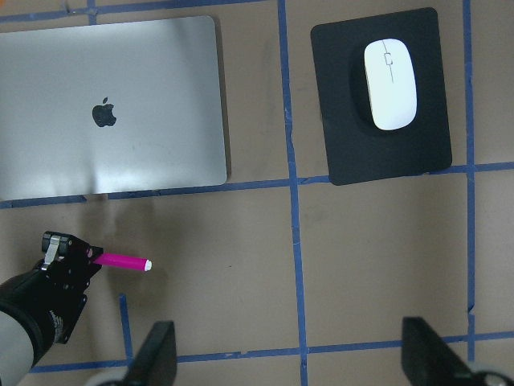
[INFO] sideways and up-down fingertip shift to the mouse at pixel [388, 62]: 15 cm right, 19 cm up.
[INFO] forward gap from the fingertips along the tool axis to the mouse at pixel [388, 62]: 32 cm.
